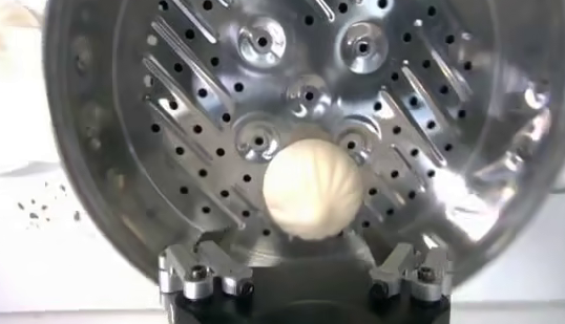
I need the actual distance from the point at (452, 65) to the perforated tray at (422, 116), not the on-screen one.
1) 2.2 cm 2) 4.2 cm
2
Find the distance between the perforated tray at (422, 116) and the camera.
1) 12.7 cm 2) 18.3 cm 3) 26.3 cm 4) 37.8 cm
3
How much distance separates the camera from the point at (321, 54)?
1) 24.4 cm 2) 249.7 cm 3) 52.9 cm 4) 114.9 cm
1
